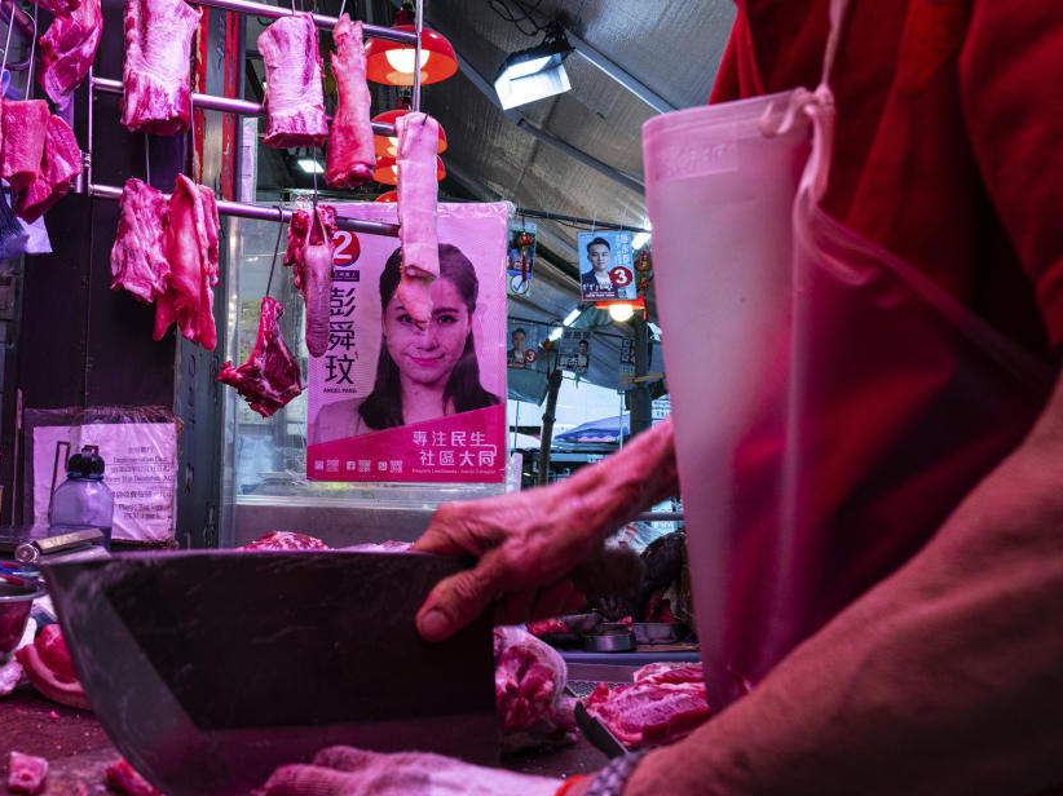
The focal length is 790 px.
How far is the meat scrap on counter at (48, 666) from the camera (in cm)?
189.7
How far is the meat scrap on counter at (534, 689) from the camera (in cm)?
166.3
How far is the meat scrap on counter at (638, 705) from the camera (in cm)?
178.9
